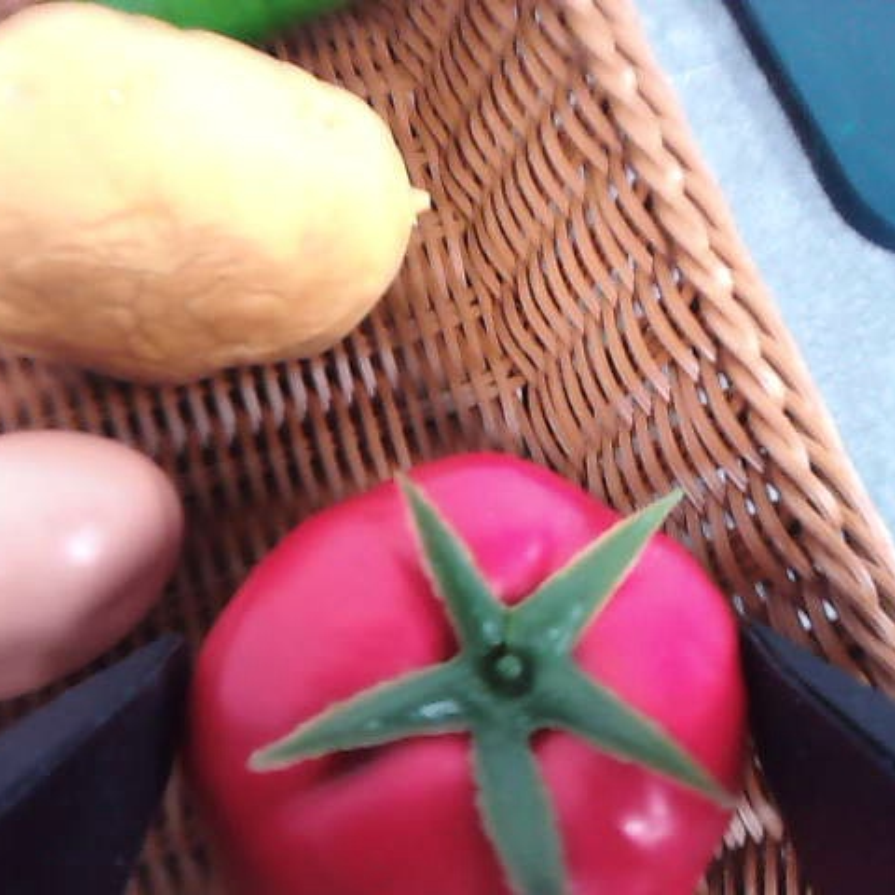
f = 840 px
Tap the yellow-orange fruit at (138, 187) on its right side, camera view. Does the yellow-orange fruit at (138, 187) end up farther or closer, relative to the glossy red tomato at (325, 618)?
farther
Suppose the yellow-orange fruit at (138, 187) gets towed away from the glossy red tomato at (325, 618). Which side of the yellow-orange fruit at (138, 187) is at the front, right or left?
left
